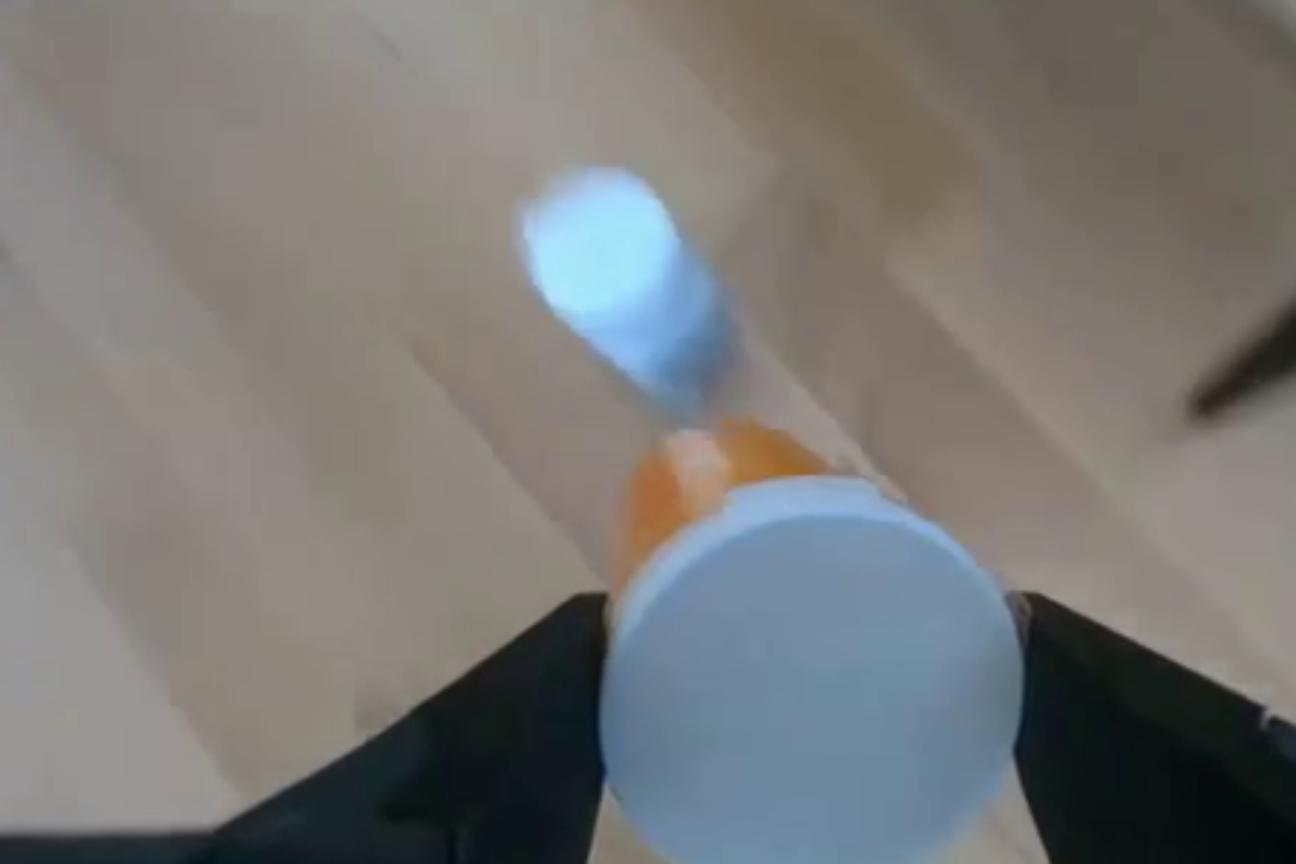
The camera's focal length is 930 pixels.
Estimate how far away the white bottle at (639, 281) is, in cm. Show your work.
Physical size ≈ 3.6 cm
Endpoints: (581, 339), (683, 238)
Size in the image = √((683 − 581)² + (339 − 238)²) = 144 px
Distance from the camera = focal length × physical size / size in the image = 930 × 3.6 / 144 = 23.2 cm
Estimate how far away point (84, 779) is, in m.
0.32
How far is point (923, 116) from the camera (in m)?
0.32
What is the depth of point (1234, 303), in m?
0.29
